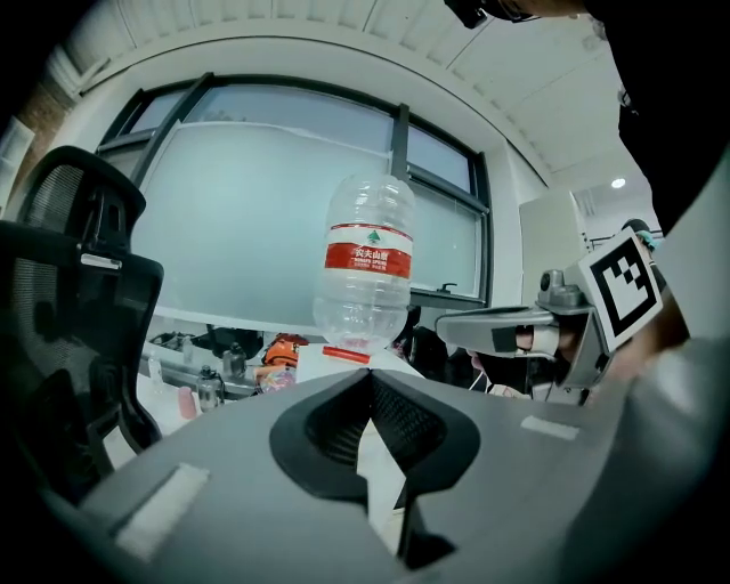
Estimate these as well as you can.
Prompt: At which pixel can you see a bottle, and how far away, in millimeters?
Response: x=363, y=275, 331 millimetres

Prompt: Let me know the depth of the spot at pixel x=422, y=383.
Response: about 89 millimetres

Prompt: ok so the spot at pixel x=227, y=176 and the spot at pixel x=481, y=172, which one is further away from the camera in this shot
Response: the spot at pixel x=481, y=172

